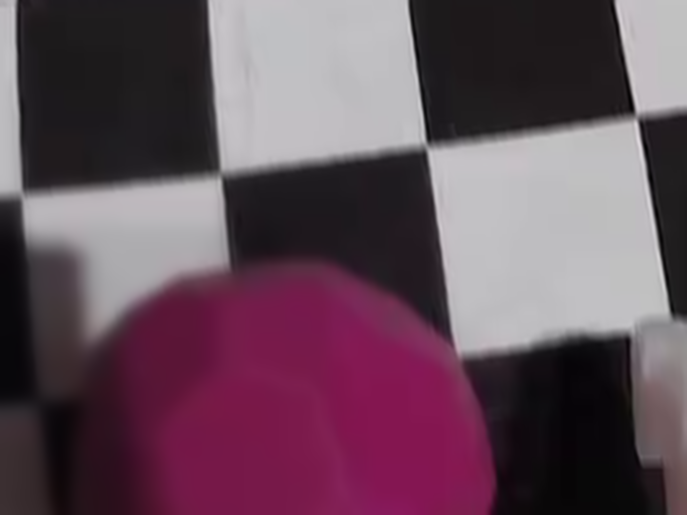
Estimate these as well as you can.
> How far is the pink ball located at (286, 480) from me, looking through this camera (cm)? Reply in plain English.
9.6 cm or so.
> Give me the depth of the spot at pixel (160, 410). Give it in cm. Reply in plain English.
9.8 cm.
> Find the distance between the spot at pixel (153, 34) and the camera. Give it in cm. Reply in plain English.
13.5 cm from the camera.
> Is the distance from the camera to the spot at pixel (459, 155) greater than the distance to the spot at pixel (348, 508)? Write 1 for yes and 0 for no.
1
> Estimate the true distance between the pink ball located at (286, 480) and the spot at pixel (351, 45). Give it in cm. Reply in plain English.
About 5.3 cm.
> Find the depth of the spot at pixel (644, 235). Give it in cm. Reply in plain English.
Somewhere near 12.9 cm.
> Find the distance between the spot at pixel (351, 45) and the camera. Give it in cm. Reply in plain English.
Estimated at 13.4 cm.
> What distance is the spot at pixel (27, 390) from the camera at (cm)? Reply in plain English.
Close to 12.9 cm.
